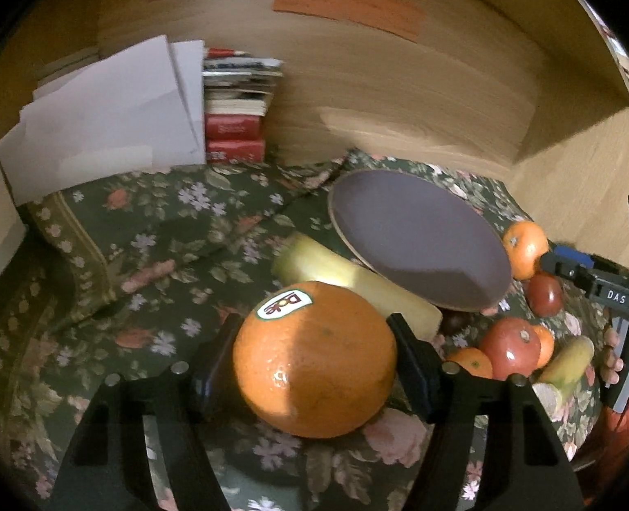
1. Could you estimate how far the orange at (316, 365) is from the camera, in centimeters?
7 centimeters, roughly.
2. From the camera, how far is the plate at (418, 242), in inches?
Depth: 9 inches.
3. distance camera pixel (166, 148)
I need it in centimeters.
Maybe 19 centimeters.
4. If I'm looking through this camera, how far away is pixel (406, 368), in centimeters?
I'd estimate 8 centimeters.
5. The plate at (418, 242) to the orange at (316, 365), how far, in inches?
approx 7 inches
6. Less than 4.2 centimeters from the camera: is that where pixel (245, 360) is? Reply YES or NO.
NO
